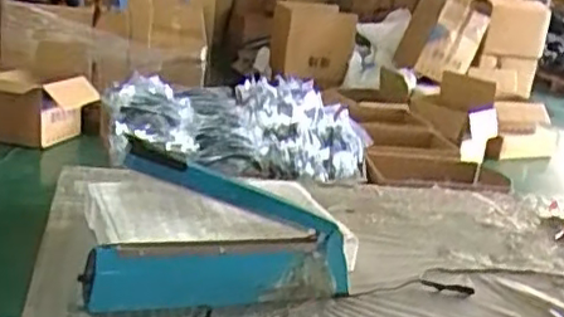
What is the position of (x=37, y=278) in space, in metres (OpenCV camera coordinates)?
(-0.352, 0.173, 1.085)

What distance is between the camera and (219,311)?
3.477 ft

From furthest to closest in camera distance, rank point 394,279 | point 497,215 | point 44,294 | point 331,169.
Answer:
point 331,169 > point 497,215 > point 394,279 > point 44,294

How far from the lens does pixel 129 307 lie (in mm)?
1053

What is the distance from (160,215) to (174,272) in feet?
0.683

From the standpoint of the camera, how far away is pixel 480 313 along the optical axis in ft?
3.804

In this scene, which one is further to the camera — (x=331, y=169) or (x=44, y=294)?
(x=331, y=169)

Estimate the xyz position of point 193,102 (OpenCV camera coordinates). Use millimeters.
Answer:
(-316, -199, 2723)

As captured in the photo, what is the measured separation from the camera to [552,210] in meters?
1.646

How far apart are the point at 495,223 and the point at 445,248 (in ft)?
0.729

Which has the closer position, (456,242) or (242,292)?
(242,292)

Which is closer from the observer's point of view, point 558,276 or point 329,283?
point 329,283

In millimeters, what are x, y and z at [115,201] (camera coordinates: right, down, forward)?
(-271, 71, 1234)

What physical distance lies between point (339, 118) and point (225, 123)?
395mm

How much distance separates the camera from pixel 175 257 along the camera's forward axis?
1058 millimetres

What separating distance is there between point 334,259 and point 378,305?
0.112 meters

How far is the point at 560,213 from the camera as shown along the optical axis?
5.311ft

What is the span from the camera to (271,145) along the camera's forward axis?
2.361m

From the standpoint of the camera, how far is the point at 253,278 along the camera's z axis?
1.097 m

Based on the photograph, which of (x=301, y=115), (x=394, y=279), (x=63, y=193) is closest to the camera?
(x=394, y=279)

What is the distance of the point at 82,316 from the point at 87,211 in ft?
0.919

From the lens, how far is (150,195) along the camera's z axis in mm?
1272

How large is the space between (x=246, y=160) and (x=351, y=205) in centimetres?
81.3
